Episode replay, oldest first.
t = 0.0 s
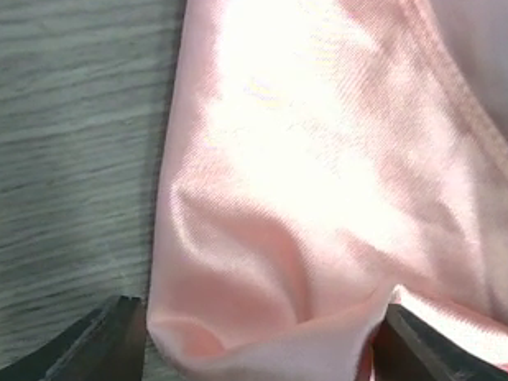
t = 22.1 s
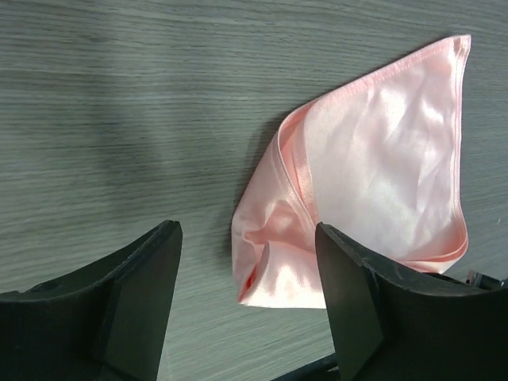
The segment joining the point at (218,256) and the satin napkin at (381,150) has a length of 0.14 metres.
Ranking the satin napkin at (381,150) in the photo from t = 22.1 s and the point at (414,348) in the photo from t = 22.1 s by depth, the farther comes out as the satin napkin at (381,150) in the photo from t = 22.1 s.
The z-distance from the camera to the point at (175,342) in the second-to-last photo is 0.16 metres.
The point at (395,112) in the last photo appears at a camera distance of 0.23 metres.
